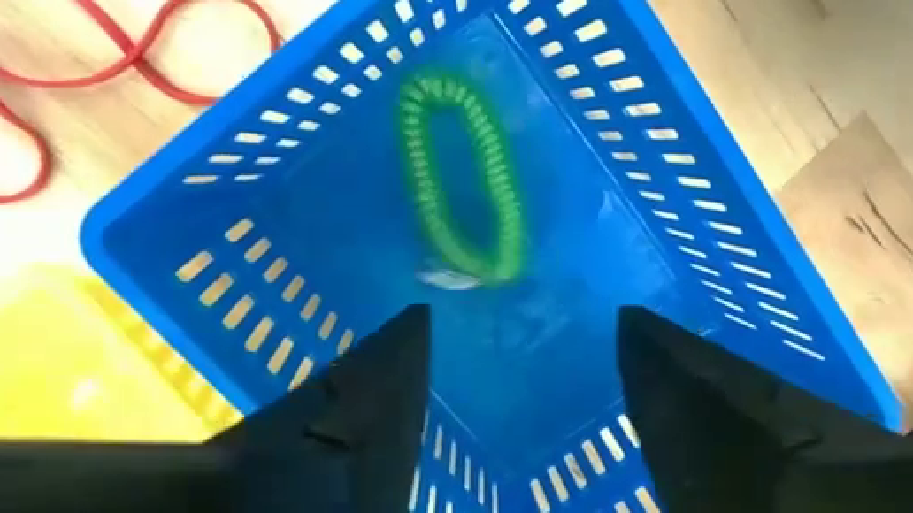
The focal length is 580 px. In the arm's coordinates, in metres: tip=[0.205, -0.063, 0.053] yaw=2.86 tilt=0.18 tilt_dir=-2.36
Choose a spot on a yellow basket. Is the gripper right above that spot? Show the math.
Yellow basket: pixel (64, 370)
Going straight down, the gripper lands at: (489, 250)
Offset right in the picture ≈ -0.099 m
Offset up in the picture ≈ -0.016 m
Picture right, in the arm's axes = (cos(yaw), sin(yaw)) = (cos(2.86), sin(2.86)) = (-0.961, 0.278)
Picture up, in the arm's axes = (-sin(yaw), cos(yaw)) = (-0.278, -0.961)
Move = offset right × picture right + offset up × picture up = -0.099 × (-0.961, 0.278) + (-0.016) × (-0.278, -0.961) = (0.100, -0.012) m
New position = tip + move = (0.205, -0.063) + (0.100, -0.012) = (0.305, -0.075) m
Length of the move = √(0.100² + (-0.012)²) = 0.101 m
Lined up (within 0.02 m)? 0.101 ≥ 0.02, so no
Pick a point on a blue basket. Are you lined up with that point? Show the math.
Blue basket: pixel (255, 243)
Going straight down, the gripper lands at: (489, 250)
Offset right in the picture ≈ -0.064 m
Offset up in the picture ≈ 0.005 m
Picture right, in the arm's axes = (cos(yaw), sin(yaw)) = (cos(2.86), sin(2.86)) = (-0.961, 0.278)
Picture up, in the arm's axes = (-sin(yaw), cos(yaw)) = (-0.278, -0.961)
Move = offset right × picture right + offset up × picture up = -0.064 × (-0.961, 0.278) + 0.005 × (-0.278, -0.961) = (0.060, -0.023) m
New position = tip + move = (0.205, -0.063) + (0.060, -0.023) = (0.265, -0.086) m
Length of the move = √(0.060² + (-0.023)²) = 0.064 m
Lined up (within 0.02 m)? 0.064 ≥ 0.02, so no
